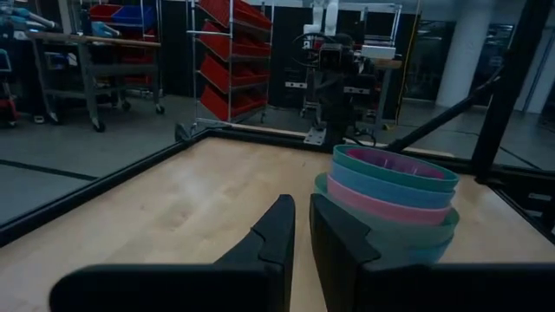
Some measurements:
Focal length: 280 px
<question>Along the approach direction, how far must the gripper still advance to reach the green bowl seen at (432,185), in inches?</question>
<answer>approx. 6.4 inches</answer>
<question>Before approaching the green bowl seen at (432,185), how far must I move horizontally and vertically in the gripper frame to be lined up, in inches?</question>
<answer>right by 5.7 inches / down by 2.6 inches</answer>
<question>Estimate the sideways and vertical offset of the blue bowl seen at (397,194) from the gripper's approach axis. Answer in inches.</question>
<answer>right by 4.3 inches / down by 2.9 inches</answer>
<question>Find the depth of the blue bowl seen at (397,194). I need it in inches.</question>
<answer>approx. 11.1 inches</answer>
